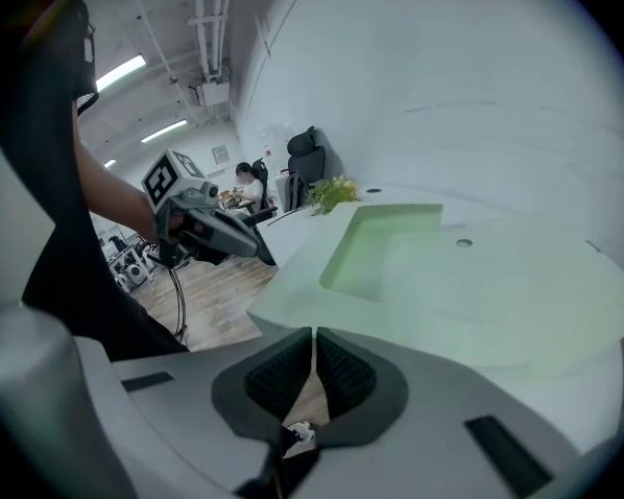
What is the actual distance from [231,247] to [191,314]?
167.1cm

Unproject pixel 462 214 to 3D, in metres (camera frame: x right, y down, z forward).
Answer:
(0.396, -0.094, 0.311)

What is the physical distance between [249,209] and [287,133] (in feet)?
3.193

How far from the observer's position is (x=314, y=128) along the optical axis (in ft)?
3.160

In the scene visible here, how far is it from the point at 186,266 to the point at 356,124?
2.998 metres

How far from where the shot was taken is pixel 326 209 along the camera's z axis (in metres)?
0.501

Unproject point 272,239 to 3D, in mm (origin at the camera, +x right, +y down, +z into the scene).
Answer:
(-108, -27, 426)

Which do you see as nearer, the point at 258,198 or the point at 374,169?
the point at 374,169

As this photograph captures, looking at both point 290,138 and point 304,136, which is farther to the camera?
point 290,138

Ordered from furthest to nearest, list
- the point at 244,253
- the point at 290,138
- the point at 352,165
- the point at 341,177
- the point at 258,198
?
the point at 258,198, the point at 290,138, the point at 352,165, the point at 341,177, the point at 244,253

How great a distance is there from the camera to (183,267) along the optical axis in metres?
2.275

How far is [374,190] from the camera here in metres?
0.631

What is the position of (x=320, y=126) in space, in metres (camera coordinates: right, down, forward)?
(0.054, -0.825, 0.903)

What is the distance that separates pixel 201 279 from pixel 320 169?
1.936 meters

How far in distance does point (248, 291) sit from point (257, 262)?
0.481m

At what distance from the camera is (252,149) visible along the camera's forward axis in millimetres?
3018

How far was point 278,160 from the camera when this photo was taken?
1337 millimetres

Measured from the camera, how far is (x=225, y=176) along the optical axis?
4.554 m

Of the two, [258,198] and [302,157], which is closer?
[302,157]

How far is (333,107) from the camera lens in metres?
0.718

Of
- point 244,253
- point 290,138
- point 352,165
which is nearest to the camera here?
point 244,253

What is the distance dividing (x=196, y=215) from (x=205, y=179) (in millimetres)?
76

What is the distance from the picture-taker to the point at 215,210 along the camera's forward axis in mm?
224
